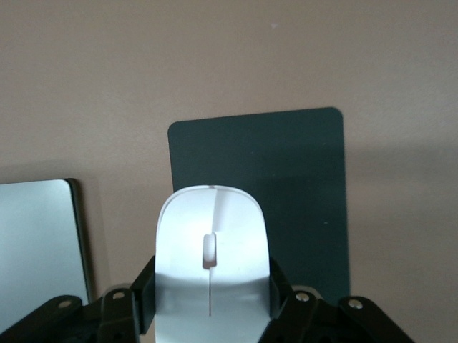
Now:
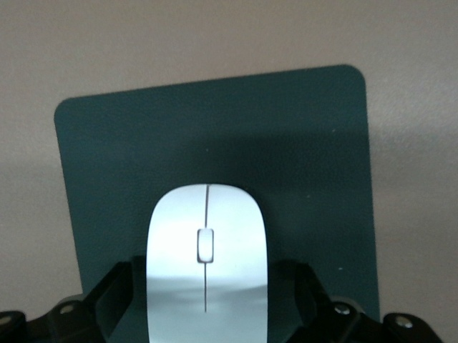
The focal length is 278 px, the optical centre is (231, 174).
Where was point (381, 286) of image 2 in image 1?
[350, 235]
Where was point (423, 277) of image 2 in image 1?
[375, 232]
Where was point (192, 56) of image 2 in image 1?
[245, 99]
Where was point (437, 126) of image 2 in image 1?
[386, 143]
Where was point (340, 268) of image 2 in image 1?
[326, 223]
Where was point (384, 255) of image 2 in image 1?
[353, 217]
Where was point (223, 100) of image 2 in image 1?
[262, 125]
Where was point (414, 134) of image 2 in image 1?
[372, 147]
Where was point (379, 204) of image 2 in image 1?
[350, 187]
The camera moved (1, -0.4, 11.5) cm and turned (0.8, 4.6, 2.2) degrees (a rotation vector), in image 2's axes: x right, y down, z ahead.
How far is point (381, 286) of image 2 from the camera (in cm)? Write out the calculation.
Same point in image 1: (350, 235)
Lens distortion: small
With the camera's turn undone = (350, 235) rotated by (-0.8, -4.6, -2.2) degrees = (327, 233)
Disparity in x = 327 − 381 = -54 px
Pixels from centre = 327 − 231 = 96 px
Depth = (focal length × move right − pixels from centre × move ahead) ÷ disparity = (278 × 1 − 96 × 11.5) ÷ (-54) = (278 − 1104) ÷ (-54) = -826 ÷ (-54) = 15.3 cm
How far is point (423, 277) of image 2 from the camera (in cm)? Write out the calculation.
Same point in image 1: (375, 232)
Lens distortion: small
With the camera's turn undone = (375, 232) rotated by (-0.8, -4.6, -2.2) degrees = (350, 229)
Disparity in x = 350 − 423 = -73 px
Pixels from centre = 350 − 231 = 119 px
Depth = (focal length × move right − pixels from centre × move ahead) ÷ disparity = (278 × 1 − 119 × 11.5) ÷ (-73) = (278 − 1368.5) ÷ (-73) = -1090.5 ÷ (-73) = 14.9 cm
